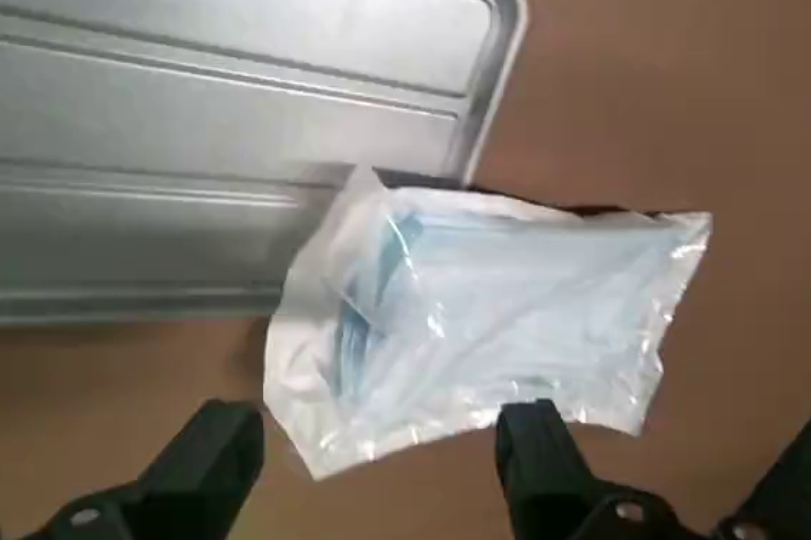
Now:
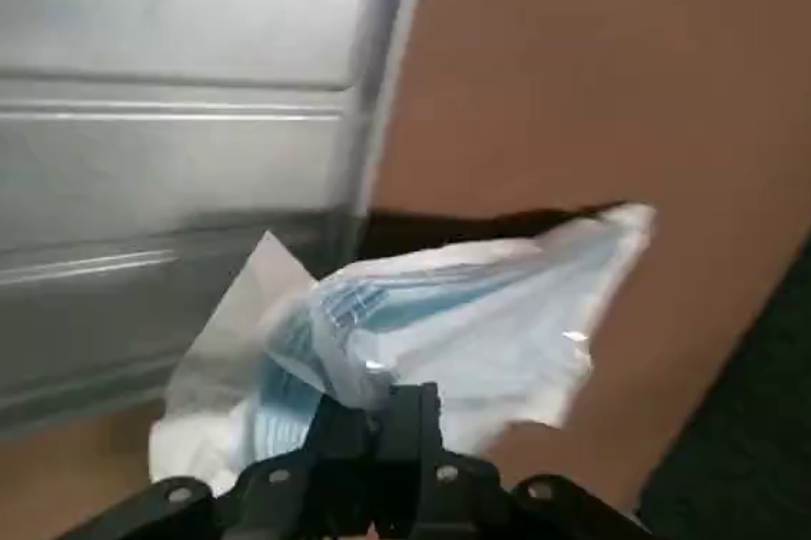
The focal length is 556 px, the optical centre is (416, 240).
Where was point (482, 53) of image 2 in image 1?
[570, 84]
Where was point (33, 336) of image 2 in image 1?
[220, 241]
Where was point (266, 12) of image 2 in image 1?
[417, 33]
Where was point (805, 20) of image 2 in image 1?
out of view
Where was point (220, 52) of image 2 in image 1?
[382, 57]
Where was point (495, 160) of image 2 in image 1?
[572, 175]
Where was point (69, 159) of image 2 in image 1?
[273, 116]
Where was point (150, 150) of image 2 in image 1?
[323, 119]
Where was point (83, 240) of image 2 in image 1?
[267, 176]
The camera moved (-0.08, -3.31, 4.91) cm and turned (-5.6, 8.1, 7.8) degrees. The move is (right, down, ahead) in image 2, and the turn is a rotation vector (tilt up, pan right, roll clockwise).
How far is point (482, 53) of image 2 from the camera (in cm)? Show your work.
Match in image 1: (570, 84)
Lens distortion: small
With the camera's turn undone = (570, 84) rotated by (5.6, -8.1, -7.8) degrees = (466, 14)
Shift in y = 14 − 53 = -39 px
Pixels from centre = 14 − 240 = -226 px
Depth = (focal length × move down − pixels from centre × move ahead) ÷ shift = (556 × (-3.31) − (-226) × 4.91) ÷ (-39) = (-1840.36 − (-1109.66)) ÷ (-39) = -730.7 ÷ (-39) = 18.7 cm
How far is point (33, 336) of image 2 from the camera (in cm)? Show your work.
Match in image 1: (220, 241)
Lens distortion: small
With the camera's turn undone = (220, 241) rotated by (5.6, -8.1, -7.8) degrees = (124, 219)
Shift in y = 219 − 336 = -117 px
Pixels from centre = 219 − 240 = -21 px
Depth = (focal length × move down − pixels from centre × move ahead) ÷ shift = (556 × (-3.31) − (-21) × 4.91) ÷ (-117) = (-1840.36 − (-103.11)) ÷ (-117) = -1737.25 ÷ (-117) = 14.8 cm
